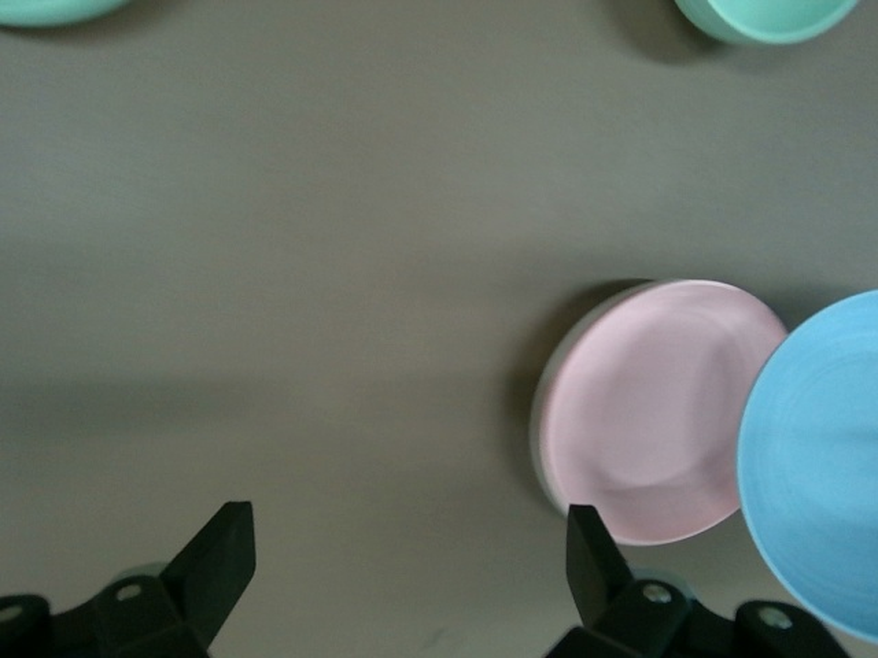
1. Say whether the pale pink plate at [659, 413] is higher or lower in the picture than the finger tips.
The pale pink plate at [659, 413] is higher in the picture.
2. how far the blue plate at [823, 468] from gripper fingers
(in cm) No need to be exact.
Close to 37 cm.
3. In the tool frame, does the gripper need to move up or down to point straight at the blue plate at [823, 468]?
Move down.
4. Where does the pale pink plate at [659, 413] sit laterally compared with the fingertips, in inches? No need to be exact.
I'd say 7 in right.
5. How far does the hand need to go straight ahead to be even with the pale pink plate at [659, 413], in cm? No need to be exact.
Something like 22 cm.
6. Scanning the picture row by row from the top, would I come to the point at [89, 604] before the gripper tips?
No.
